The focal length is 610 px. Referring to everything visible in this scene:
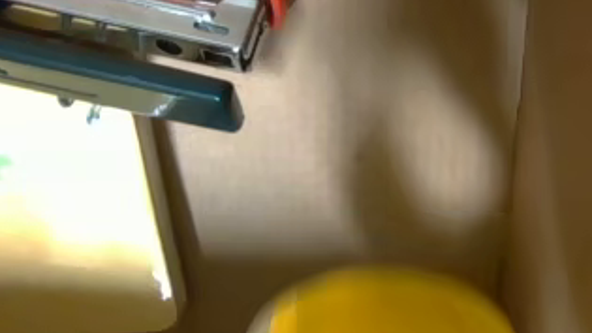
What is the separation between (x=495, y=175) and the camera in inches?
6.32

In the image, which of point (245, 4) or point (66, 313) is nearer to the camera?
point (245, 4)

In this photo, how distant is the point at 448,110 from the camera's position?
6.21 inches

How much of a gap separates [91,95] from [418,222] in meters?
0.088

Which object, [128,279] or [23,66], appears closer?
[23,66]

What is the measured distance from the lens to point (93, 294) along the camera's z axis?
17.1cm

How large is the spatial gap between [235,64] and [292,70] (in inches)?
0.93

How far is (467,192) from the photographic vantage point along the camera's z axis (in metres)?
0.162

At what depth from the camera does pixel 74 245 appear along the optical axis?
168 mm

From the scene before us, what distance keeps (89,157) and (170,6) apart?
0.046 meters

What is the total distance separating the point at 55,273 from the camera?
17.1cm

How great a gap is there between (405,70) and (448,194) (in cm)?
3.6

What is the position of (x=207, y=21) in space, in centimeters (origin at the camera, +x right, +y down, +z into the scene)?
(-1.9, -3.2, 13.8)

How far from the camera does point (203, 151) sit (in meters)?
0.168

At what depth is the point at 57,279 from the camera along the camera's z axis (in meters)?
0.171

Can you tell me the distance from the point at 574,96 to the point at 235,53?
0.238 feet

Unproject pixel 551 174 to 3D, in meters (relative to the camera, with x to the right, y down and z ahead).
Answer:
(0.057, 0.002, 0.130)

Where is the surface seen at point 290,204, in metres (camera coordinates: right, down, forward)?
(-0.001, 0.010, 0.169)

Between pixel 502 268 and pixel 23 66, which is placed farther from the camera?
pixel 502 268

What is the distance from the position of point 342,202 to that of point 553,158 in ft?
0.193

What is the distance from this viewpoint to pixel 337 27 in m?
0.156
